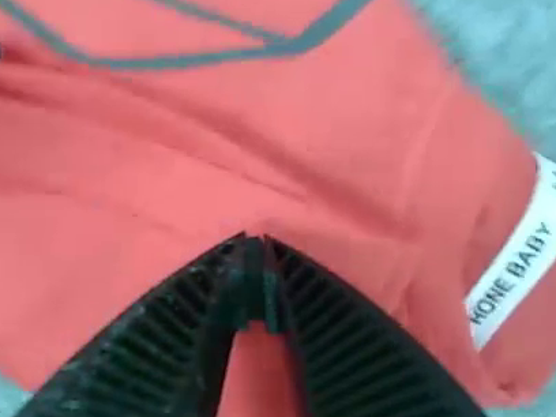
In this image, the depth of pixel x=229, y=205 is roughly 0.143 metres.
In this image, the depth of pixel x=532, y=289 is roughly 0.141 metres.
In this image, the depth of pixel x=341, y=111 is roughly 0.138 metres.
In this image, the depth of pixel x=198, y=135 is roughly 0.139 metres.
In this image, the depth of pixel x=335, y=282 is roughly 0.117 metres.
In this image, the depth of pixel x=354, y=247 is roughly 0.144 metres.
